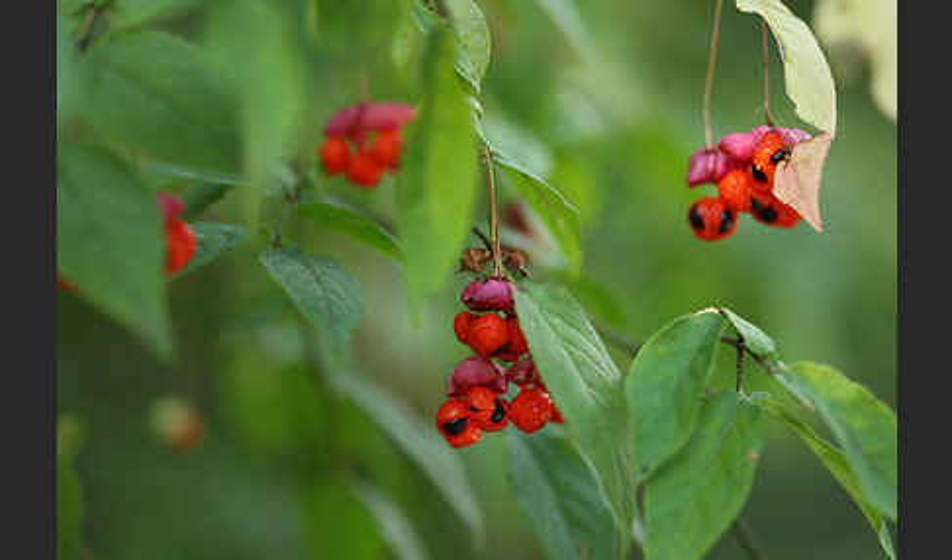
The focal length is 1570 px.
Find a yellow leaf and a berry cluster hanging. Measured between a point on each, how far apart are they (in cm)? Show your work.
Yellow leaf: at (804, 179), depth ≈ 26.0 cm
Berry cluster hanging: at (490, 374), depth ≈ 26.0 cm
Difference in the image plane ≈ 6.1 cm
Depth difference = 26.0 − 26.0 = 0.0 cm
Total distance = √(difference in the image plane² + depth difference²) = √(6.1² + 0.0²) = 6.1 cm
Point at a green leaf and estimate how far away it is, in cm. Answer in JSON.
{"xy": [437, 175], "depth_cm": 22.0}
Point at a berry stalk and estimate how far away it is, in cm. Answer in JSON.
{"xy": [494, 220], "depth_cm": 24.8}
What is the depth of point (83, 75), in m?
0.219
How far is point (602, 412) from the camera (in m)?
0.242
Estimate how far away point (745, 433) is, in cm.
24.5
